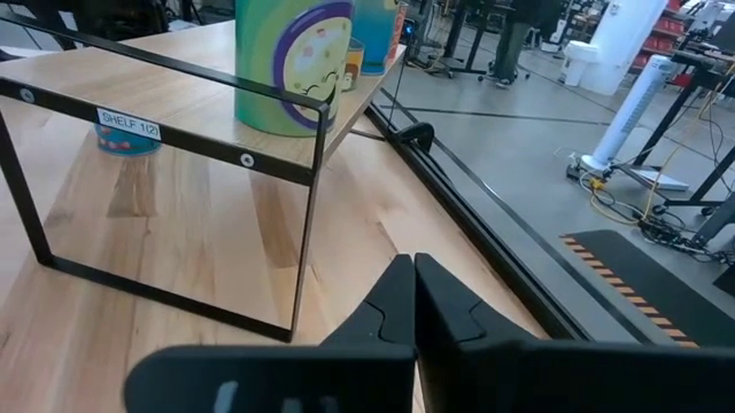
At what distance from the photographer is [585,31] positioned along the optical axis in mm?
4229

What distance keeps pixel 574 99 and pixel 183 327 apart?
4.698 meters

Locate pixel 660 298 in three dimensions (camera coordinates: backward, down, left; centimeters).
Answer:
(-168.0, 40.3, -129.6)

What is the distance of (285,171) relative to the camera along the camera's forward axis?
0.200m

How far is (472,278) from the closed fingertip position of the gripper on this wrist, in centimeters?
27.9

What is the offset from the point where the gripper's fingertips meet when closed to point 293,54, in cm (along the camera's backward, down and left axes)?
(-8.3, -9.9, 5.2)

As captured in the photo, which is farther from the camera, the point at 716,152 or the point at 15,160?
the point at 716,152

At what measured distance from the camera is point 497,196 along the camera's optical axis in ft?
7.038

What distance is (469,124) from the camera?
3033mm

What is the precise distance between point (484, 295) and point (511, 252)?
0.199 ft

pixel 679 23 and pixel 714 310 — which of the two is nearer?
pixel 714 310

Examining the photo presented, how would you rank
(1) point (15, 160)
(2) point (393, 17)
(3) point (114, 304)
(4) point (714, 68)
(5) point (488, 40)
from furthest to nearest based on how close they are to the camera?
(5) point (488, 40) → (4) point (714, 68) → (2) point (393, 17) → (3) point (114, 304) → (1) point (15, 160)

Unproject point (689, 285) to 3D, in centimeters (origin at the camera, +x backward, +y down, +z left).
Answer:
(-180.4, 36.6, -153.1)

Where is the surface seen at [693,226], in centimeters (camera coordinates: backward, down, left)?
(-229.3, 10.3, -196.8)

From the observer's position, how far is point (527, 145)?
2.903 meters

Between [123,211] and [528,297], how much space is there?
1.269ft

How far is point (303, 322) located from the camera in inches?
11.47

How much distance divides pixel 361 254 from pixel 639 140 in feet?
11.753

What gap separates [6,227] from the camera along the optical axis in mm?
306

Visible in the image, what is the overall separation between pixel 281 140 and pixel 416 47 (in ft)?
13.092

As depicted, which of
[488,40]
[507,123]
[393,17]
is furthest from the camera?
[488,40]

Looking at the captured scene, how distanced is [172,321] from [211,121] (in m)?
0.153

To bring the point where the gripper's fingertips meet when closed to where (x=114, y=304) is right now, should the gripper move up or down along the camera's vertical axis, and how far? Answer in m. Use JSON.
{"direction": "down", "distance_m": 0.051}

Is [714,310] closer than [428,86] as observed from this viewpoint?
Yes

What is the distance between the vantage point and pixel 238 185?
422 millimetres

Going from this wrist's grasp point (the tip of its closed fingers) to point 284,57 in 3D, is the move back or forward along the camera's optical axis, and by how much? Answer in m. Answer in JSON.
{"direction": "forward", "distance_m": 0.083}

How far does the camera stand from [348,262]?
0.357 meters
